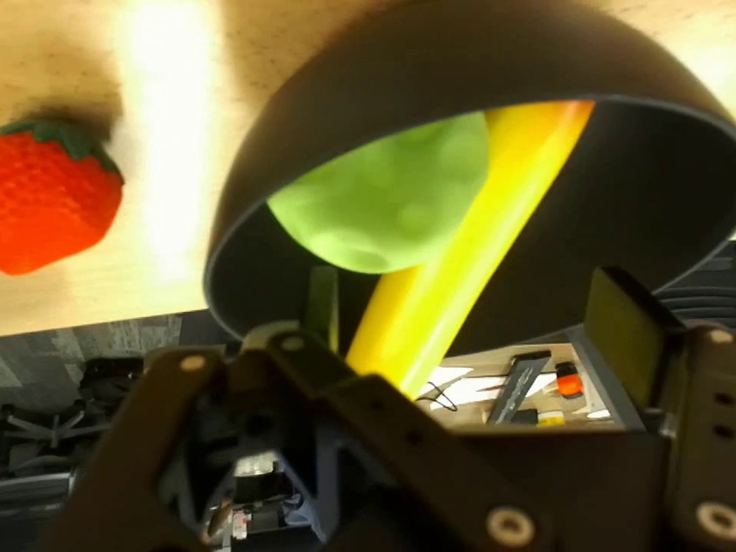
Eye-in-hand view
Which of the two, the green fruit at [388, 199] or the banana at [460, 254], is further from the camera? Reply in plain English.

Between the green fruit at [388, 199] and the banana at [460, 254], the object deeper in the scene is the banana.

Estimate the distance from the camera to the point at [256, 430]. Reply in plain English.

Looking through the camera, the point at [256, 430] is about 11.1 cm away.

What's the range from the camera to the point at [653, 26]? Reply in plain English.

The camera sees the point at [653, 26] at a depth of 17.6 cm.

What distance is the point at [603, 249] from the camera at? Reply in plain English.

The camera sees the point at [603, 249] at a depth of 21.4 cm.

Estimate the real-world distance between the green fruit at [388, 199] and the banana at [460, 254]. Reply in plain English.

A string stretched from the green fruit at [388, 199] to the banana at [460, 254] would measure 4.7 cm.

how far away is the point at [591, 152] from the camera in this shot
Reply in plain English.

The point at [591, 152] has a depth from the camera of 20.6 cm.

